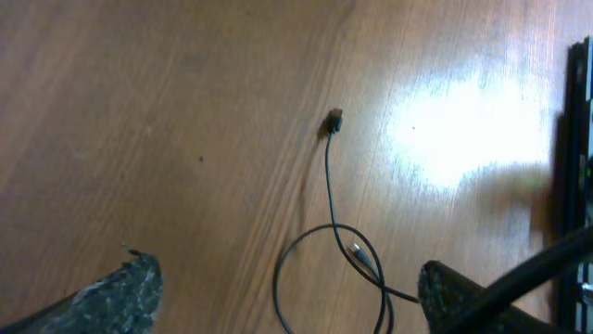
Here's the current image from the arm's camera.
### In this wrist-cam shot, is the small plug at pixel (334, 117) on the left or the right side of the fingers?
Right

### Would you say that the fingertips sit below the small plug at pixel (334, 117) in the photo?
Yes

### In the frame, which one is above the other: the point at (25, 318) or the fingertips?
The fingertips

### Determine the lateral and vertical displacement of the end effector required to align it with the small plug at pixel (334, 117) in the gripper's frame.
Right: 1.7 inches; down: 1.0 inches

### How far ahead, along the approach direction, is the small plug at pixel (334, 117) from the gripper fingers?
10.2 inches

